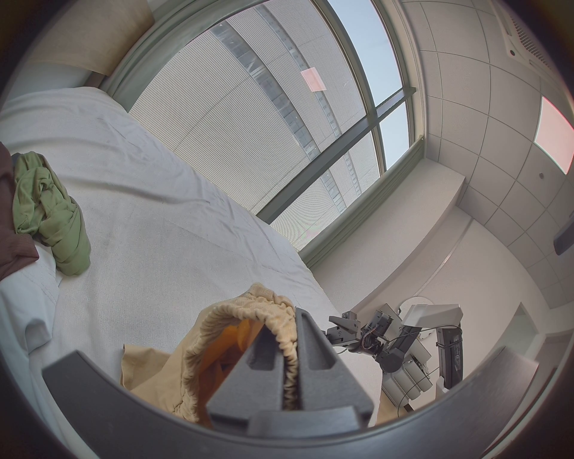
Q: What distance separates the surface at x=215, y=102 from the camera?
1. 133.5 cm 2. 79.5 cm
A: 2.
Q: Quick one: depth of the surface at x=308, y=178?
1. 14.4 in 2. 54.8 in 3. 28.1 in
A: 2.
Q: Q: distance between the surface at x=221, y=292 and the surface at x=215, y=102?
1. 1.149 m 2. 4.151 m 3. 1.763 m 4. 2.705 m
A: 1.
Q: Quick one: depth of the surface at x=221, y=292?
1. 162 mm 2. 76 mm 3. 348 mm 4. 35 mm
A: 3.
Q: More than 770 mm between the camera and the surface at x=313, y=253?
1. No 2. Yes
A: 2.
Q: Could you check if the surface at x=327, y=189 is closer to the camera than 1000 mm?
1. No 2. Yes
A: 1.
